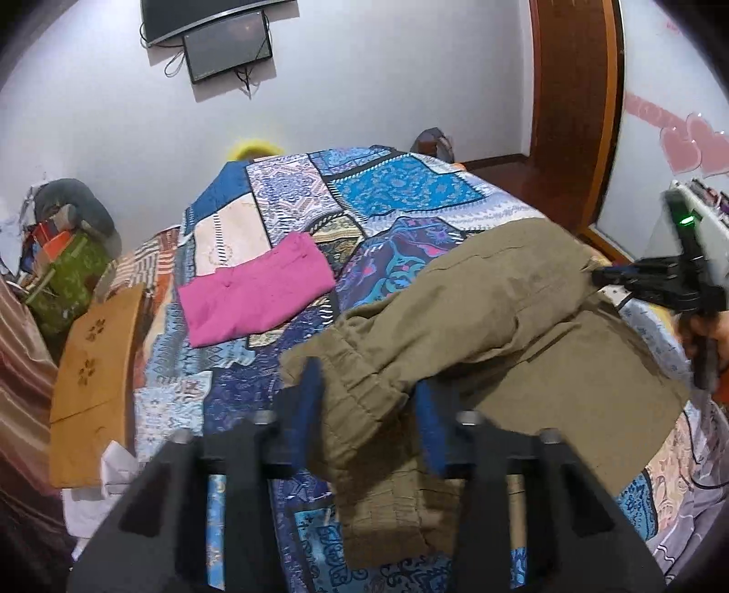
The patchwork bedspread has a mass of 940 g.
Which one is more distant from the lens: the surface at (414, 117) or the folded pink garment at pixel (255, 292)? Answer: the surface at (414, 117)
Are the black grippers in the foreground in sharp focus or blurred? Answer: Blurred
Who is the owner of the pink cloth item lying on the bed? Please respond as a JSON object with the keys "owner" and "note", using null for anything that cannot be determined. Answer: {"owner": null, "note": "The owner cannot be determined from the photo."}
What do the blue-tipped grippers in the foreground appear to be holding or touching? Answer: A khaki cloth garment
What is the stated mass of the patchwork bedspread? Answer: 940 g
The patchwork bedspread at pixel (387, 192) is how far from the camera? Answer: about 52.4 centimeters
